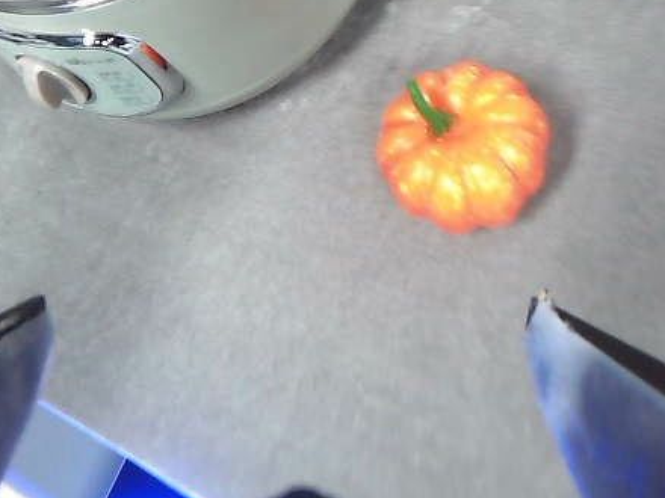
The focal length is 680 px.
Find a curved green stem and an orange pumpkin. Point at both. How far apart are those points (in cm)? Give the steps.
Curved green stem: at (439, 121), depth ≈ 31.5 cm
Orange pumpkin: at (463, 147), depth ≈ 31.4 cm
Difference across the image ≈ 1.6 cm
Depth difference = 31.5 − 31.4 = 0.1 cm
Total distance = √(difference across the image² + depth difference²) = √(1.6² + 0.1²) = 1.6 cm
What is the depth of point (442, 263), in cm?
35.2
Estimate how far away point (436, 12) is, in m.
0.401
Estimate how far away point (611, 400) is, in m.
0.101
